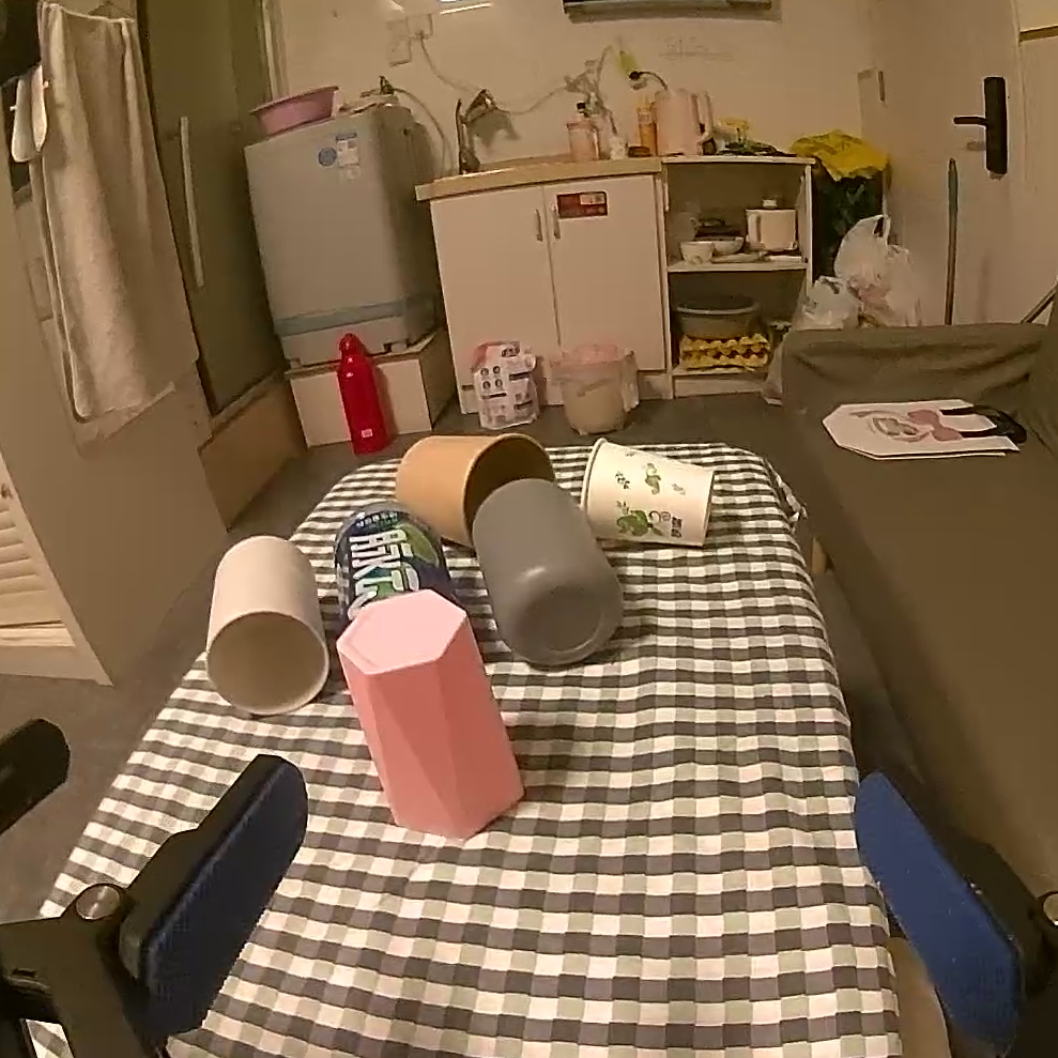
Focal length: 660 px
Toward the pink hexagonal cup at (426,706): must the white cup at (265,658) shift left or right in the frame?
Right

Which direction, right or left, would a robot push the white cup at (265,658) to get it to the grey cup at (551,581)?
Right

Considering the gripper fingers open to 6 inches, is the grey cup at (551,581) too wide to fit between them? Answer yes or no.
No

